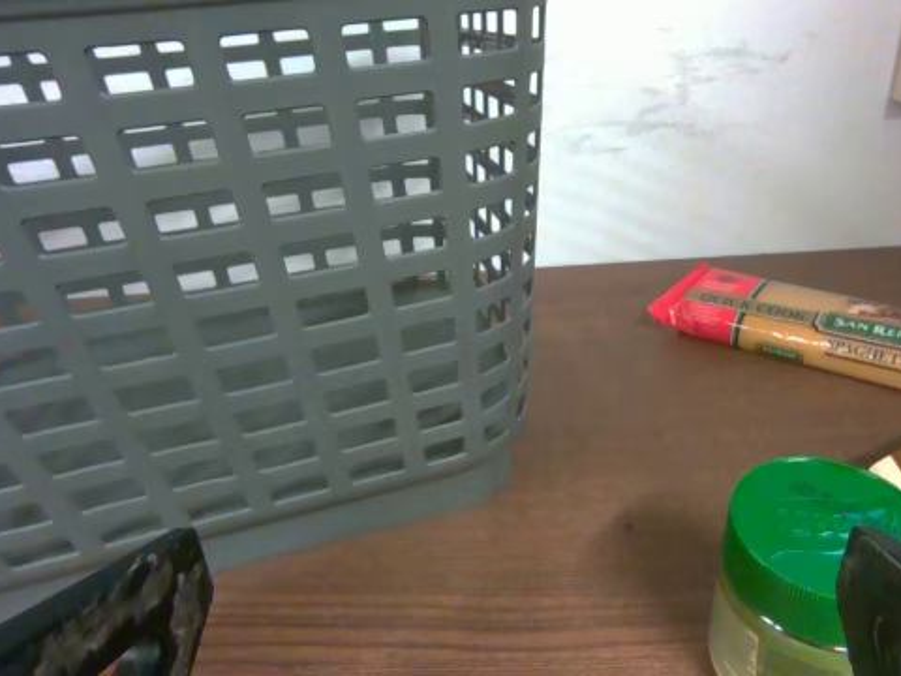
What forward advance puts the fingertips level with the green-lidded jar? -> Still 102 millimeters.
If the gripper were to line up with the green-lidded jar, would it shift left or right? -> Right, judging by the image.
